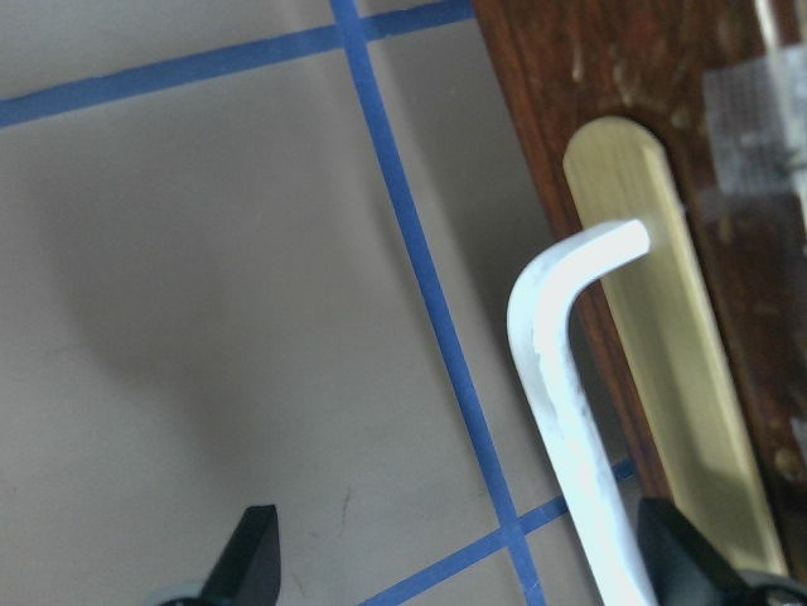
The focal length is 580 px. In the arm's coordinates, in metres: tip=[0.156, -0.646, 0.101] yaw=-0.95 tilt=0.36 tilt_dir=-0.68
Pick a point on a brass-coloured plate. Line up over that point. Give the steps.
Brass-coloured plate: pixel (614, 163)
Going straight down, the gripper lands at: (357, 432)
Gap right in the picture: about 0.014 m
Gap up in the picture: about 0.086 m
Picture right, in the arm's axes = (cos(yaw), sin(yaw)) = (cos(-0.95), sin(-0.95)) = (0.582, -0.813)
Picture up, in the arm's axes = (-sin(yaw), cos(yaw)) = (0.813, 0.582)
Move = gap right * picture right + gap up * picture up = 0.014 * (0.582, -0.813) + 0.086 * (0.813, 0.582) = (0.078, 0.039) m
New position = tip + move = (0.156, -0.646) + (0.078, 0.039) = (0.234, -0.607) m
Distance to move = sqrt(0.078^2 + 0.039^2) = 0.087 m
Lined up before the move (within 0.02 m)? 0.087 >= 0.02, so no
